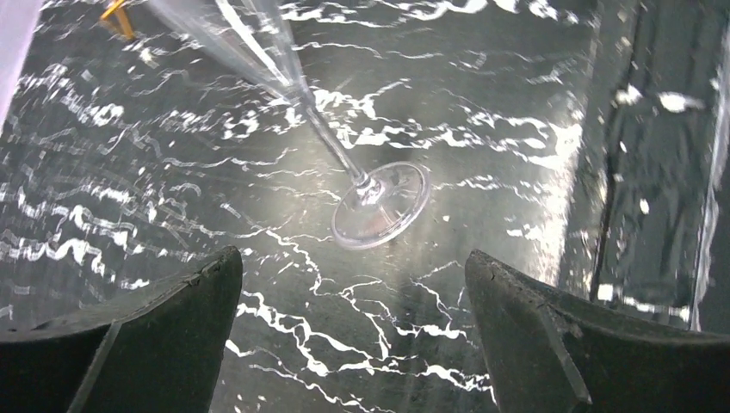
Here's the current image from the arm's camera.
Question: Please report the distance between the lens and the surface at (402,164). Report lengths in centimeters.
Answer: 34.8cm

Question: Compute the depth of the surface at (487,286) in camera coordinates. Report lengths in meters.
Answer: 0.122m

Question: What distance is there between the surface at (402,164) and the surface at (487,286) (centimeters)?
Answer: 23.5cm

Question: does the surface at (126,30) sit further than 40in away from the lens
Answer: no

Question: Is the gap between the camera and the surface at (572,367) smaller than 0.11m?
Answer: yes

